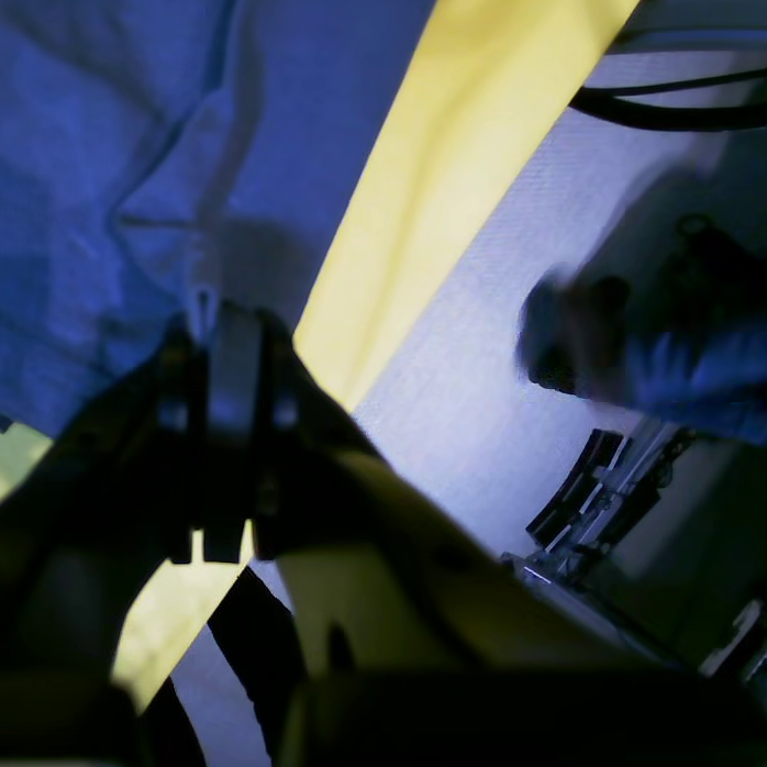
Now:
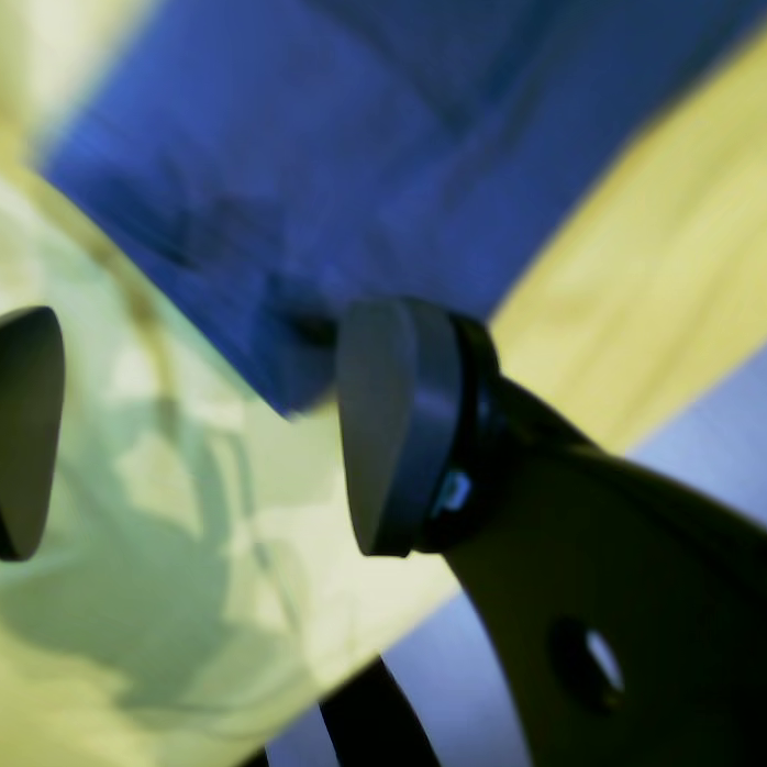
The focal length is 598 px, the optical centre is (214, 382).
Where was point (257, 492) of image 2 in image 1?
hidden
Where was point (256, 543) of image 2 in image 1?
hidden
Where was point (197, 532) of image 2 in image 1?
out of view
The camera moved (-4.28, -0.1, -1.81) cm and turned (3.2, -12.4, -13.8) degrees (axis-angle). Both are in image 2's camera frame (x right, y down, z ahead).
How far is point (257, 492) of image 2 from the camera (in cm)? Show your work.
Same point in image 1: hidden, so can't triangulate
Depth ≈ 22.3 cm
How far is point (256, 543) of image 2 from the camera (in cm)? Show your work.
Same point in image 1: hidden, so can't triangulate
Depth ≈ 23.3 cm
